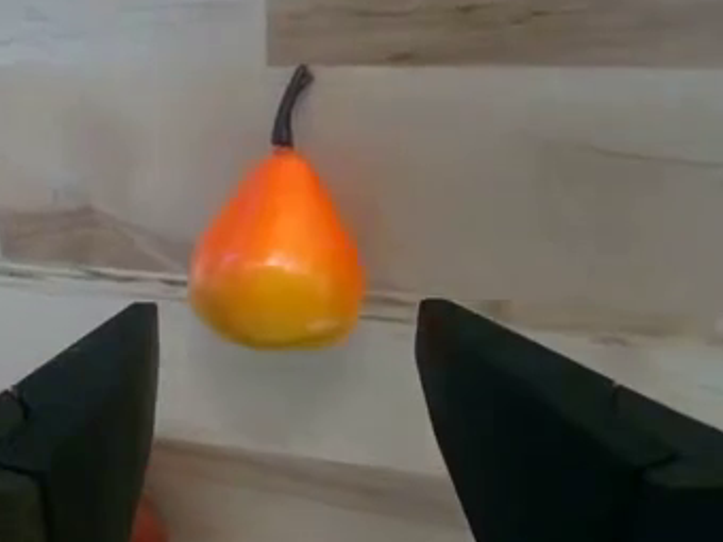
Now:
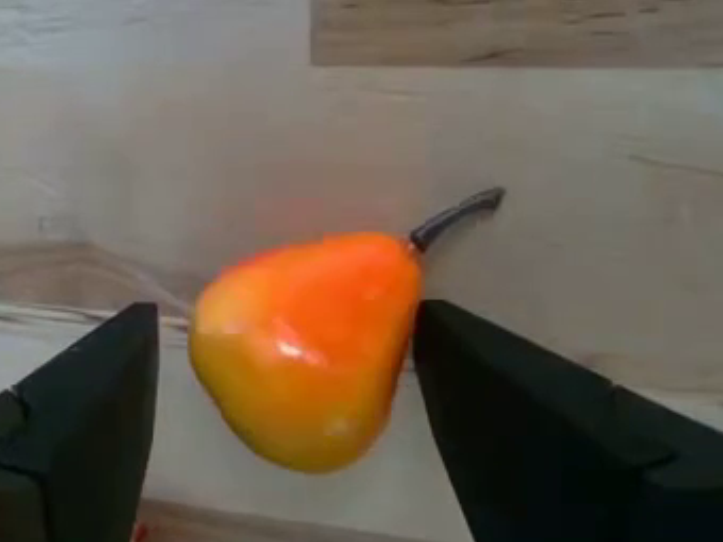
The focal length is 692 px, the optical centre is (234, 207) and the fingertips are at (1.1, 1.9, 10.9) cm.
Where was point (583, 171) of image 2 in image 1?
[477, 145]
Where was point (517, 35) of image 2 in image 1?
[421, 41]
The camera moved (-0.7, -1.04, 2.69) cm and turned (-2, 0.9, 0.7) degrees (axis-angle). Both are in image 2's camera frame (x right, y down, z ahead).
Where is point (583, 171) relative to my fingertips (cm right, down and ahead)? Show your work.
In image 1: (477, 145)
Lens distortion: small
With the camera's turn undone = (477, 145) rotated by (2, -0.9, -0.7) degrees = (465, 118)
Parallax in x = 465 - 583 = -118 px
Pixels from centre = 465 - 234 = 231 px
Depth = (focal length * move right - pixels from centre * move ahead) / parallax = (692 * (-0.7) - 231 * 2.69) / (-118) = (-484.4 - 621.39) / (-118) = -1105.79 / (-118) = 9.4 cm
Right of the camera = (x - centre x) * depth / focal length = (583 - 234) * 9.4 / 692 = 4.7 cm
Down from the camera = (y - centre y) * depth / focal length = (171 - 207) * 9.4 / 692 = -0.5 cm
From the fingertips = (right, down, depth) - fingertips = (4.7, -0.5, 9.4) - (1.1, 1.9, 10.9) = (3.6, -2.4, -1.5) cm
Between the fingers? no
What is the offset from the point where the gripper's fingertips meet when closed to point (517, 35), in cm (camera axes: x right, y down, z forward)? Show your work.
In image 1: (421, 41)
Lens distortion: small
With the camera's turn undone = (421, 41) rotated by (2, -0.9, -0.7) degrees = (409, 14)
Parallax in x = 409 - 517 = -108 px
Pixels from centre = 409 - 234 = 175 px
Depth = (focal length * move right - pixels from centre * move ahead) / parallax = (692 * (-0.7) - 175 * 2.69) / (-108) = (-484.4 - 470.75) / (-108) = -955.15 / (-108) = 8.8 cm
Right of the camera = (x - centre x) * depth / focal length = (517 - 234) * 8.8 / 692 = 3.6 cm
Down from the camera = (y - centre y) * depth / focal length = (35 - 207) * 8.8 / 692 = -2.2 cm
From the fingertips = (right, down, depth) - fingertips = (3.6, -2.2, 8.8) - (1.1, 1.9, 10.9) = (2.5, -4.1, -2.1) cm
Between the fingers? no
